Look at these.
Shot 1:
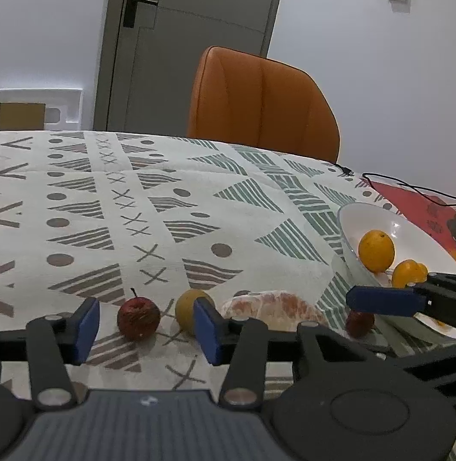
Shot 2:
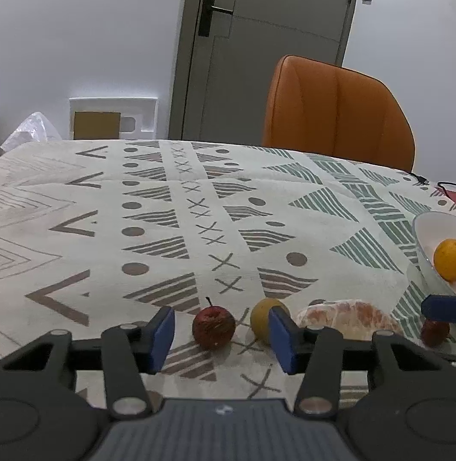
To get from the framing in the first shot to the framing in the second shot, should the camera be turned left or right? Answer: left
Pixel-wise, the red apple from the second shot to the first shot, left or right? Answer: left
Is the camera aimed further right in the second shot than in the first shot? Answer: no
